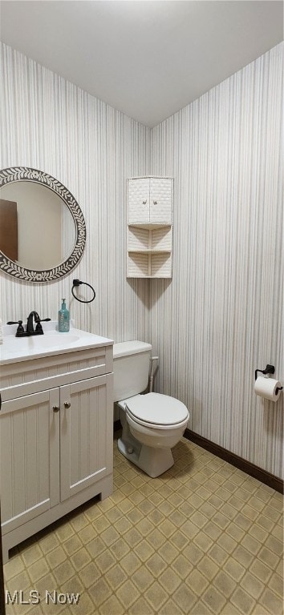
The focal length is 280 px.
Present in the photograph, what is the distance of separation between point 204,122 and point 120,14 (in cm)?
78

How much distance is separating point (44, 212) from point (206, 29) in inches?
52.0

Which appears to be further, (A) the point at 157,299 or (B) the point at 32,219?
(A) the point at 157,299

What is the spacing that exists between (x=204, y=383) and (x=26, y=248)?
1524mm

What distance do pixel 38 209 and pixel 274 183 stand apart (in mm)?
1413

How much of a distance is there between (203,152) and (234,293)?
40.1 inches

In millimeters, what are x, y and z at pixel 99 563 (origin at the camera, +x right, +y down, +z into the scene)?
(-189, 1129, 1219)

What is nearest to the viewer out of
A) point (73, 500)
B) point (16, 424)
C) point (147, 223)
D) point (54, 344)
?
point (16, 424)

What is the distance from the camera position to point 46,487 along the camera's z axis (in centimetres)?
132

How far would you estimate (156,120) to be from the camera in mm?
2217

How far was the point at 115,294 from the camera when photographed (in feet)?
7.16

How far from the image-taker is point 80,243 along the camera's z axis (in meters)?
1.91

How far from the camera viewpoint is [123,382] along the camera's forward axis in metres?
1.99

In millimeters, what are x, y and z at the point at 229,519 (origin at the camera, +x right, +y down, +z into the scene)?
(463, 1118, 1457)

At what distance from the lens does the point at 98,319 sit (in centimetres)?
208

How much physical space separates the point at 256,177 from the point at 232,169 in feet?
0.63

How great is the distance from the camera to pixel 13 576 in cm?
116

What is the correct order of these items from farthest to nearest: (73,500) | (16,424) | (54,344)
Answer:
(54,344) > (73,500) > (16,424)

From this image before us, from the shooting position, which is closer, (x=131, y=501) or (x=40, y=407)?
(x=40, y=407)

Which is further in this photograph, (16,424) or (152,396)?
(152,396)

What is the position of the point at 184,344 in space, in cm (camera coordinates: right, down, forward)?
(33, 29, 217)

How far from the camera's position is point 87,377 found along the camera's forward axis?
1.42 m

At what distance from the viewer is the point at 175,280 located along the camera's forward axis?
2.20 m
